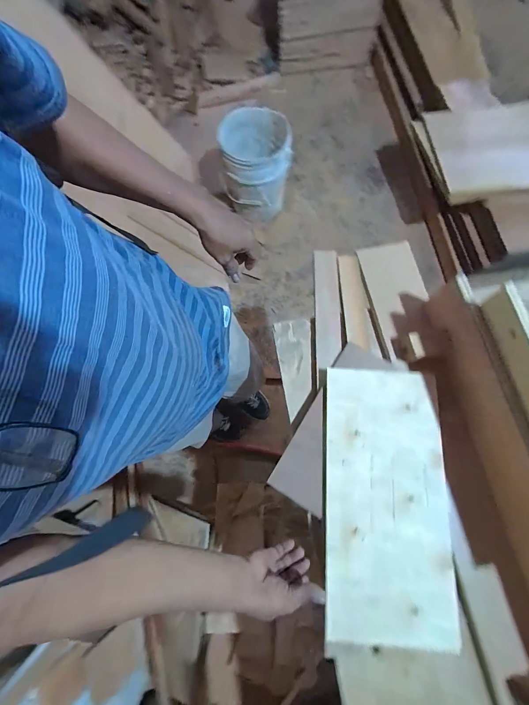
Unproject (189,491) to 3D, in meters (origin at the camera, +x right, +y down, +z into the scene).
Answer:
(-0.312, 0.576, 1.194)

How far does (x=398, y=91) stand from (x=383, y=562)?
227.9 cm

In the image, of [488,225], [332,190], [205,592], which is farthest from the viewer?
[332,190]

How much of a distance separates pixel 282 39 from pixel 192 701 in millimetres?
3105

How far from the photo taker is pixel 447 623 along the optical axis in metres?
0.419

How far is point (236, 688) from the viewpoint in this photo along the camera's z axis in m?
0.868

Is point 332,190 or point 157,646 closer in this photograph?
point 157,646

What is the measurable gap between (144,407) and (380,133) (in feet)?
7.077

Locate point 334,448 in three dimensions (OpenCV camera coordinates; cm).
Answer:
(11.8, 16.3, 49.1)

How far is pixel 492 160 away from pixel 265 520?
1790 millimetres

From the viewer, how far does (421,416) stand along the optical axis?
1.654 feet

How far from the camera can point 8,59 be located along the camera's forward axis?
182 millimetres

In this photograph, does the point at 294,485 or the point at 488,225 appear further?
the point at 488,225

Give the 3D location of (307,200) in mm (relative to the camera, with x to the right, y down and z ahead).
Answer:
(239, -857, 1620)

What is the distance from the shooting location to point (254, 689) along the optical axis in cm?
85.9

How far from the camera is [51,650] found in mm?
751

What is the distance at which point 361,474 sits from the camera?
480 millimetres

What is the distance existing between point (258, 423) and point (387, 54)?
2.273m

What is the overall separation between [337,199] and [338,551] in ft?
5.365

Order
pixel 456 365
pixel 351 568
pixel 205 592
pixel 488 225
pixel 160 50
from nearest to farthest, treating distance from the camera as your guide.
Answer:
pixel 205 592, pixel 351 568, pixel 456 365, pixel 488 225, pixel 160 50

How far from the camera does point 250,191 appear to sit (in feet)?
4.558

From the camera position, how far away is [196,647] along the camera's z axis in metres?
0.922

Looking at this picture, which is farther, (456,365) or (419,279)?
(419,279)
